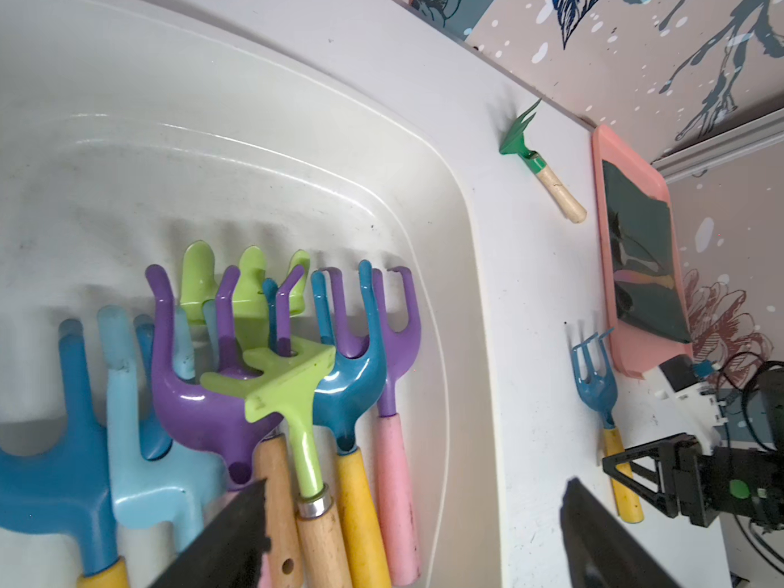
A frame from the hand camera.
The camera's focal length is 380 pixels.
Q: In this picture, how far from the camera is the white tub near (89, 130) (cm)?
A: about 20.8 cm
Q: In the gripper's camera frame: up or down to point at the white tub?
A: up
Q: With respect to the gripper, is the white tub located on the left or on the right?
A: left
